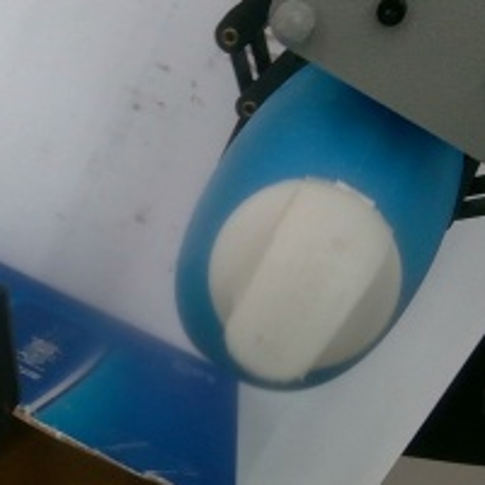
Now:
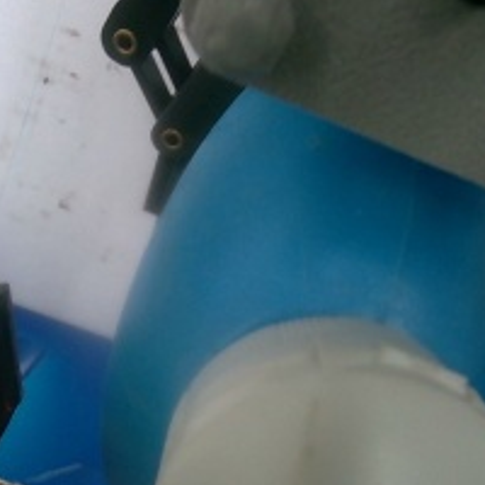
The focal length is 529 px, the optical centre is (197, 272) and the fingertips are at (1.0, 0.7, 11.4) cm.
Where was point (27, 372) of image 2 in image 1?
[99, 361]
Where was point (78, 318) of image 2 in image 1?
[139, 320]
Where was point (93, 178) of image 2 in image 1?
[167, 196]
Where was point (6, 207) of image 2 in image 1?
[88, 216]
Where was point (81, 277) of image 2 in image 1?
[149, 284]
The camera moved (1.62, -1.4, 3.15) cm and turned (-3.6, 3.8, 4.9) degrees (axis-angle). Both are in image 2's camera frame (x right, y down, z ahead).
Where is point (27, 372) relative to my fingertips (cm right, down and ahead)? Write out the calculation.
Same point in image 1: (99, 361)
Lens distortion: small
With the camera's turn undone = (99, 361) rotated by (3.6, -3.8, -4.9) degrees = (70, 338)
Parallax in x = 70 − 27 = 43 px
Pixels from centre = 70 − 197 = -127 px
Depth = (focal length × move right − pixels from centre × move ahead) / parallax = (529 × 1.62 − (-127) × 3.15) / 43 = (856.98 − (-400.05)) / 43 = 1257.03 / 43 = 29.2 cm
Right of the camera = (x − centre x) × depth / focal length = (27 − 197) × 29.2 / 529 = -9.4 cm
Down from the camera = (y − centre y) × depth / focal length = (372 − 272) × 29.2 / 529 = 5.5 cm
Offset = (right, down, depth) − fingertips = (-9.4, 5.5, 29.2) − (1.0, 0.7, 11.4) = (-10.4, 4.8, 17.8) cm
Would closing now pinch that exact spot? no
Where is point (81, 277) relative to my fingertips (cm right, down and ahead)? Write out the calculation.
Same point in image 1: (149, 284)
Lens distortion: small
With the camera's turn undone = (149, 284) rotated by (3.6, -3.8, -4.9) degrees = (113, 256)
Parallax in x = 113 − 81 = 32 px
Pixels from centre = 113 − 197 = -84 px
Depth = (focal length × move right − pixels from centre × move ahead) / parallax = (529 × 1.62 − (-84) × 3.15) / 32 = (856.98 − (-264.6)) / 32 = 1121.58 / 32 = 35.0 cm
Right of the camera = (x − centre x) × depth / focal length = (81 − 197) × 35.0 / 529 = -7.7 cm
Down from the camera = (y − centre y) × depth / focal length = (277 − 272) × 35.0 / 529 = 0.3 cm
Offset = (right, down, depth) − fingertips = (-7.7, 0.3, 35.0) − (1.0, 0.7, 11.4) = (-8.7, -0.4, 23.6) cm
Would closing now pinch that exact spot? no
